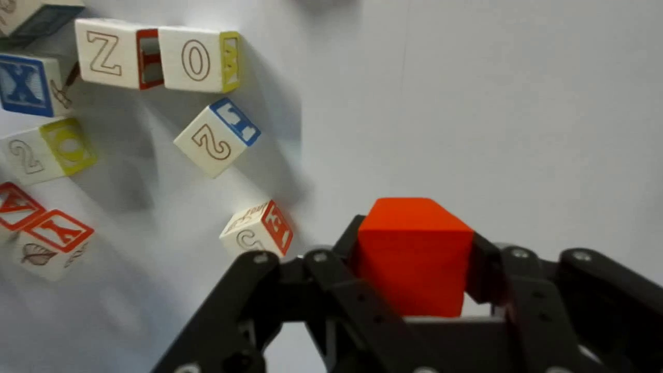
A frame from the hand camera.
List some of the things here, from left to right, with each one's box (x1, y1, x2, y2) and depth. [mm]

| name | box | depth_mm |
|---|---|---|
| wooden alphabet block | [0, 118, 97, 185] | 226 |
| wooden alphabet block | [0, 182, 46, 243] | 256 |
| wooden alphabet block | [0, 53, 80, 117] | 202 |
| wooden alphabet block | [13, 210, 94, 281] | 249 |
| wooden alphabet block | [75, 19, 163, 90] | 192 |
| wooden alphabet block | [159, 26, 240, 93] | 191 |
| wooden alphabet block | [174, 98, 261, 178] | 206 |
| wooden alphabet block | [220, 200, 293, 257] | 233 |

